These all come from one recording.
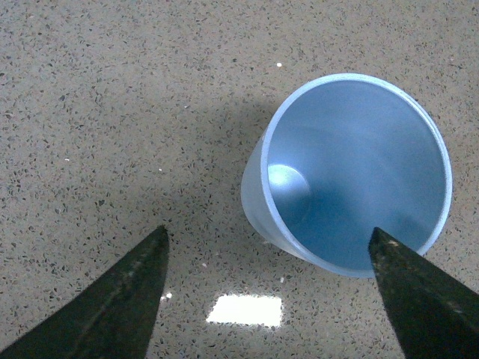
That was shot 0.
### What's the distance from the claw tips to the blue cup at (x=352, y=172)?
From the end effector fingertips to the blue cup at (x=352, y=172) it is 3.4 in.

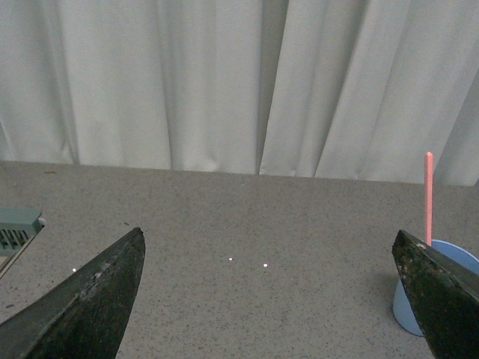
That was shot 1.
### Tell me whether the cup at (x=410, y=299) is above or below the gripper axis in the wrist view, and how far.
Looking through the wrist camera, the vertical separation between the gripper's forward line and the cup at (x=410, y=299) is 0.3 in down.

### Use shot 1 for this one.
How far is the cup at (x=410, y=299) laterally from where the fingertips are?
To be in line with the cup at (x=410, y=299), the fingertips should slide 1.7 in right.

